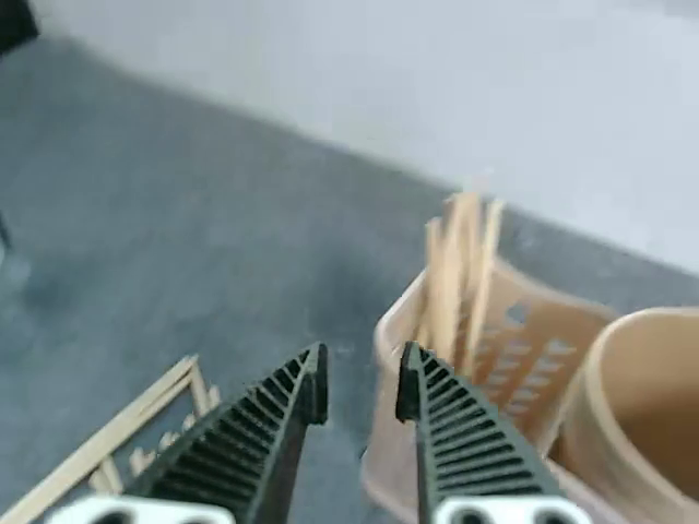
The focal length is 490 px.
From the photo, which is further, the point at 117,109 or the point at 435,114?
the point at 117,109

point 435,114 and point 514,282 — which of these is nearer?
point 514,282

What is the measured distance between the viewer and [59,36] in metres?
0.648

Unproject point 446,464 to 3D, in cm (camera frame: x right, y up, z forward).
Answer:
(1.5, -3.5, 8.6)

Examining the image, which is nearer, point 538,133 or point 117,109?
point 538,133

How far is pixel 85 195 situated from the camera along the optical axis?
45.2cm

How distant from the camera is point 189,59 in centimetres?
56.4

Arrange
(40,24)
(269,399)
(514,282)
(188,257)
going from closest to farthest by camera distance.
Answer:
(269,399)
(514,282)
(188,257)
(40,24)

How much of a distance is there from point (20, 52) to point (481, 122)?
589 mm

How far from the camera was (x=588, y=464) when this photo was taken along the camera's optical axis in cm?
16.0

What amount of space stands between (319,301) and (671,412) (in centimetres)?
25.1

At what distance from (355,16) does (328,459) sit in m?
0.365

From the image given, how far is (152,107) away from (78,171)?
12.9cm

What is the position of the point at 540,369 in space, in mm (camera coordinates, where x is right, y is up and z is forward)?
(87, -53, 243)

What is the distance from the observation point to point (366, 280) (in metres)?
0.411

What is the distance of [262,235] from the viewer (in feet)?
1.432

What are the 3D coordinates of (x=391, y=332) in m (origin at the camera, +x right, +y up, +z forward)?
(0.012, -0.028, 0.199)

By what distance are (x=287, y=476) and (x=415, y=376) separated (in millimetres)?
36

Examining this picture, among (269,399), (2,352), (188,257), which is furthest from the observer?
(188,257)

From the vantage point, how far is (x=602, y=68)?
372 millimetres

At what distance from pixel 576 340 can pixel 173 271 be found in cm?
30.9

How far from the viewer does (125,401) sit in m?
0.323

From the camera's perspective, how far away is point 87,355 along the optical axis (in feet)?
1.124
